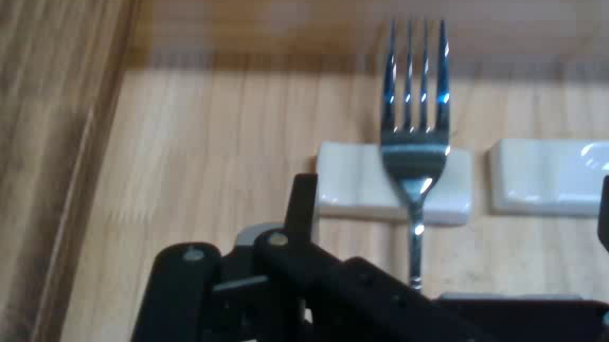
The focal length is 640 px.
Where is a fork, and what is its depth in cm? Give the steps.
Position in the image: (415, 154)
Edges: (381, 155), (446, 155)
Apparent size = 446 - 381 = 65 px
Actual size: about 3.0 cm
Distance = focal length * actual size / apparent size = 640 * 3.0 / 65 = 29.5 cm
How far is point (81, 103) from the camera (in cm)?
22.5
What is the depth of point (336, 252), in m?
0.302
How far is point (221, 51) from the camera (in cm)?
35.1
